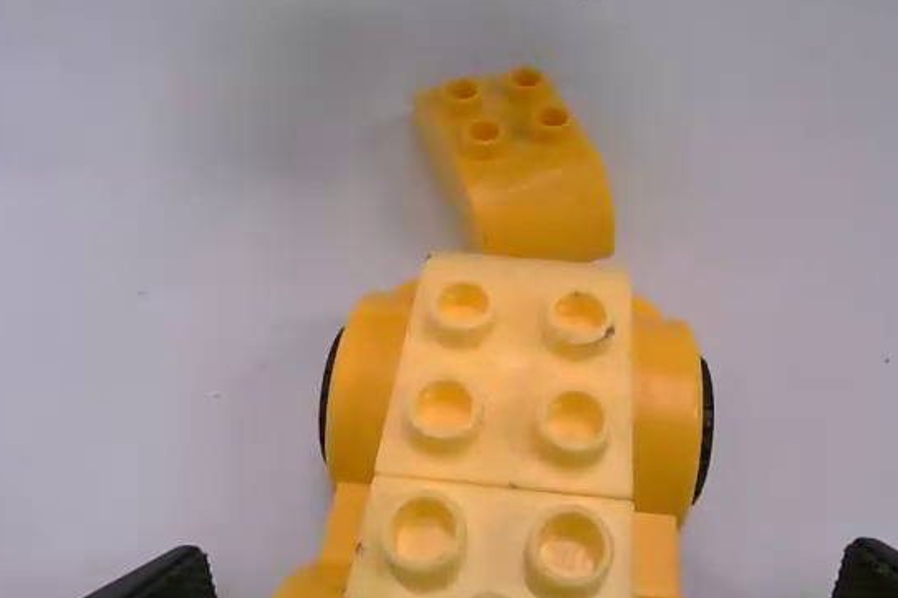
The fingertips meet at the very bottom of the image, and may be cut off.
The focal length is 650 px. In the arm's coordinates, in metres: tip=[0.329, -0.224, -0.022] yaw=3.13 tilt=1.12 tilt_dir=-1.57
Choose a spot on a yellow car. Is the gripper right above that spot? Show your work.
Yellow car: pixel (501, 456)
Spot straight below the gripper: (526, 578)
Offset right in the picture ≈ -0.002 m
Offset up in the picture ≈ 0.007 m
Picture right, in the arm's axes = (cos(yaw), sin(yaw)) = (cos(3.13), sin(3.13)) = (-1.000, 0.012)
Picture up, in the arm's axes = (-sin(yaw), cos(yaw)) = (-0.012, -1.000)
Move = offset right × picture right + offset up × picture up = -0.002 × (-1.000, 0.012) + 0.007 × (-0.012, -1.000) = (0.002, -0.007) m
New position = tip + move = (0.329, -0.224) + (0.002, -0.007) = (0.331, -0.231) m
Distance to move = √(0.002² + (-0.007)²) = 0.007 m
Lined up (within 0.02 m)? 0.007 < 0.02, so yes
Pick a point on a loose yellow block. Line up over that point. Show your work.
Loose yellow block: pixel (542, 207)
Spot straight below the gripper: (526, 578)
Offset right in the picture ≈ 0.004 m
Offset up in the picture ≈ 0.076 m
Picture right, in the arm's axes = (cos(yaw), sin(yaw)) = (cos(3.13), sin(3.13)) = (-1.000, 0.012)
Picture up, in the arm's axes = (-sin(yaw), cos(yaw)) = (-0.012, -1.000)
Move = offset right × picture right + offset up × picture up = 0.004 × (-1.000, 0.012) + 0.076 × (-0.012, -1.000) = (-0.005, -0.076) m
New position = tip + move = (0.329, -0.224) + (-0.005, -0.076) = (0.324, -0.300) m
Distance to move = √((-0.005)² + (-0.076)²) = 0.076 m
Lined up to begin with (within 0.02 m)? 0.076 ≥ 0.02, so no
